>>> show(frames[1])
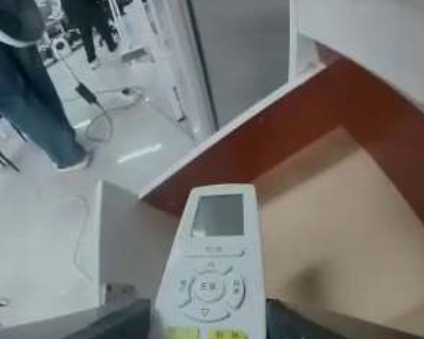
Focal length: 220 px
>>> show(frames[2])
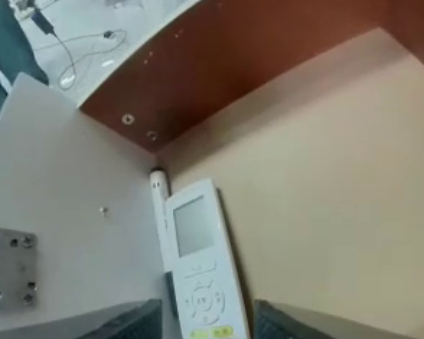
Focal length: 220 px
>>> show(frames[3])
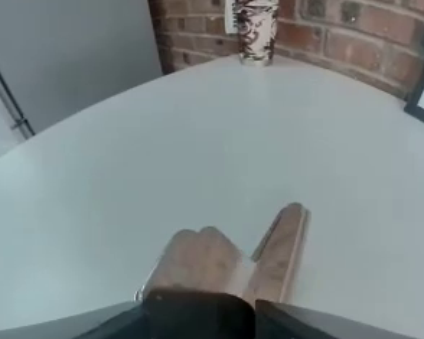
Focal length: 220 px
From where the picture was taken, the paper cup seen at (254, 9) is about 32.4 centimetres away.
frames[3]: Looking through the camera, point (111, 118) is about 29.5 centimetres away.
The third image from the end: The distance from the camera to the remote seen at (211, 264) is 9.7 centimetres.
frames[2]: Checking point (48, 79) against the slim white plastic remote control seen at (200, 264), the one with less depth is the slim white plastic remote control seen at (200, 264).
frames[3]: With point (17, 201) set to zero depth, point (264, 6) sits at 12.5 centimetres.
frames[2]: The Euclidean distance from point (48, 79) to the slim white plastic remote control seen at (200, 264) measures 169.2 centimetres.
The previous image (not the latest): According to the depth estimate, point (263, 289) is 13.0 centimetres from the camera.
